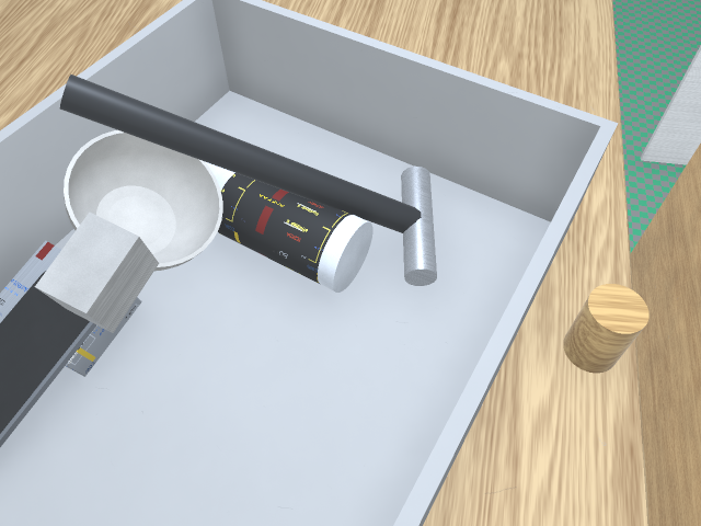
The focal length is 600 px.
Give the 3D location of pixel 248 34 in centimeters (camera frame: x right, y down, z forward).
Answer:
(-10.1, -22.5, 58.6)

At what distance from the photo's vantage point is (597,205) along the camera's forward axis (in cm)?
56.8

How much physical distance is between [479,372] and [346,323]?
171 mm

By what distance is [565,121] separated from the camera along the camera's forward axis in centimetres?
46.9

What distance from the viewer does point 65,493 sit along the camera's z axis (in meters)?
0.41

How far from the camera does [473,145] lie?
535 mm

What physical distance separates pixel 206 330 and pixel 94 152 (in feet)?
0.53

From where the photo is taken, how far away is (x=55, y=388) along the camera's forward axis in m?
0.45

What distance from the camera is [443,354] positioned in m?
0.47

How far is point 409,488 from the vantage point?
410 millimetres

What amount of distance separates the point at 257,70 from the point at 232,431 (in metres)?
0.37

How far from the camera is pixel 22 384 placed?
0.42 meters

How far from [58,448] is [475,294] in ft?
1.12

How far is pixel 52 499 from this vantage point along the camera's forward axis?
1.329 feet

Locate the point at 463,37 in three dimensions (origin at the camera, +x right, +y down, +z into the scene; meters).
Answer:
(0.139, -0.276, 0.730)

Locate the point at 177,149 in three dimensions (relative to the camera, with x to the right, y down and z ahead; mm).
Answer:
(-125, -82, 430)
